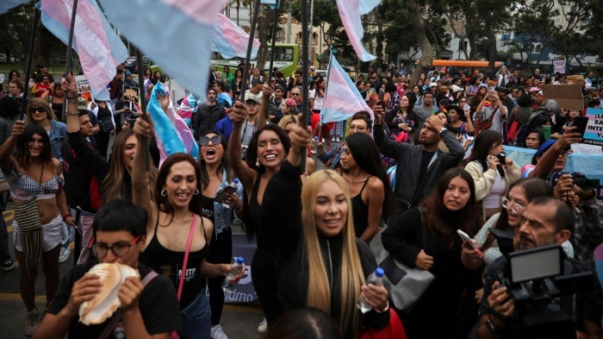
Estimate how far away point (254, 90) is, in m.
8.305
